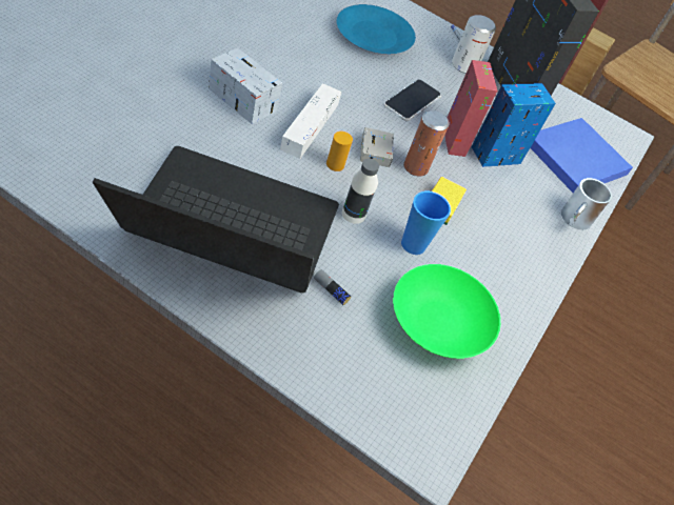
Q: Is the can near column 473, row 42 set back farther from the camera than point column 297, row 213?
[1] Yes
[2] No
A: 1
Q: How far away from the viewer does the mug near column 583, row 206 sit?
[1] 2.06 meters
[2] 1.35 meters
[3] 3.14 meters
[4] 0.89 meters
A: 2
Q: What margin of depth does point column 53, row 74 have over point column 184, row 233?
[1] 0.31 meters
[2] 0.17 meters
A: 1
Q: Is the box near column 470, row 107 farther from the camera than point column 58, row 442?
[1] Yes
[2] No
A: 2
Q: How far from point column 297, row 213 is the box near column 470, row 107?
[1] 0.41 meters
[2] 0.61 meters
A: 1
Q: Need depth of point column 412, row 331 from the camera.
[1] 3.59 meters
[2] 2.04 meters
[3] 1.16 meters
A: 3
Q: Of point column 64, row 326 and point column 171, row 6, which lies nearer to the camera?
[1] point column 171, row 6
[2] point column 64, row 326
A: 1
